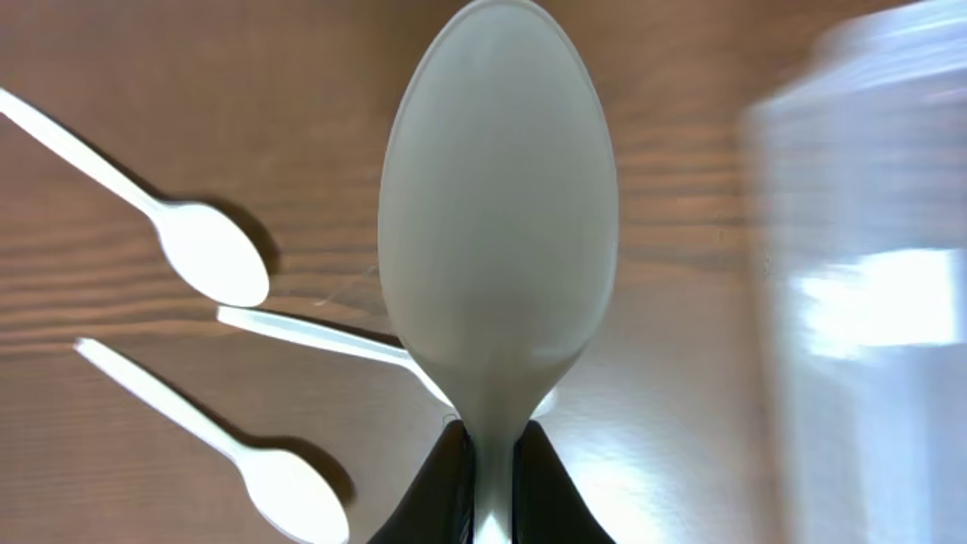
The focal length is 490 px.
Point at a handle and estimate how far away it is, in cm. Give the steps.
Pixel: (126, 372)
Opposite edges: (77, 340), (241, 453)
Size in pixels = sqrt((241 - 77)**2 + (453 - 340)**2) = 199 px
Physical size ~ 10.3 cm
Distance = focal length * physical size / size in pixels = 490 * 10.3 / 199 = 25.4 cm
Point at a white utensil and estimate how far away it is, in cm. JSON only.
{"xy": [293, 497], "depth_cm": 25.0}
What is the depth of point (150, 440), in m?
0.258
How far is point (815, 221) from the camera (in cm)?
23.0
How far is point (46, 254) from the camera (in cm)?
24.4
